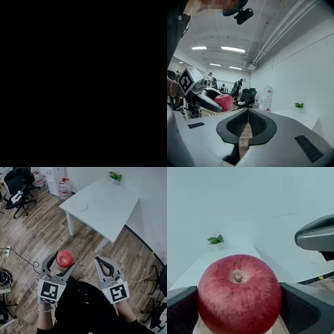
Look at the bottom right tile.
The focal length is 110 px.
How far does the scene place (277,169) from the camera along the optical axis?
1.19 m

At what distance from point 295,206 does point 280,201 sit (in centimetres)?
22.7

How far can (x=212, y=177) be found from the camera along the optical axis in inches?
43.64

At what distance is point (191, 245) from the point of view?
4.238 feet

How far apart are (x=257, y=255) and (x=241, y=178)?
37.16 inches

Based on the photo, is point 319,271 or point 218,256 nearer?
point 218,256

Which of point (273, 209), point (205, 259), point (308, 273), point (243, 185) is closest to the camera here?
point (205, 259)

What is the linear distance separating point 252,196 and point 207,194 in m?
0.55

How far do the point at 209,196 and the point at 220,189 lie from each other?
0.17 meters

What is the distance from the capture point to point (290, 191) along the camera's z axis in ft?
4.24

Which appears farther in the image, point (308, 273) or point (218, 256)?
point (308, 273)

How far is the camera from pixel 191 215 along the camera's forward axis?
1.20 meters

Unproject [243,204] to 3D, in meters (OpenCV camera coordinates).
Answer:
(-0.072, -0.555, 1.252)

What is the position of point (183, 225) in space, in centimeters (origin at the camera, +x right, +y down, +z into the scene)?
(-83.6, -29.9, 121.1)

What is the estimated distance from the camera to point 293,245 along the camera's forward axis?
1491 millimetres

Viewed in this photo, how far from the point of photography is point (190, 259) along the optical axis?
4.393ft

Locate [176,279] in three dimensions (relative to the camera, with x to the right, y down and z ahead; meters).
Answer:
(-1.045, 0.445, 1.384)

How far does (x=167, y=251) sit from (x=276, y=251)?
1.48 m

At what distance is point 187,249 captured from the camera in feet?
4.26

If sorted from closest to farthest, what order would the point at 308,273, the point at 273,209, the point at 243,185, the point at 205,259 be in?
the point at 205,259 → the point at 243,185 → the point at 273,209 → the point at 308,273

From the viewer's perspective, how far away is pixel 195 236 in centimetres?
126.9

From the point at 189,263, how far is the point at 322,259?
77.00 inches

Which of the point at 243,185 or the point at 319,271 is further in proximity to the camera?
the point at 319,271
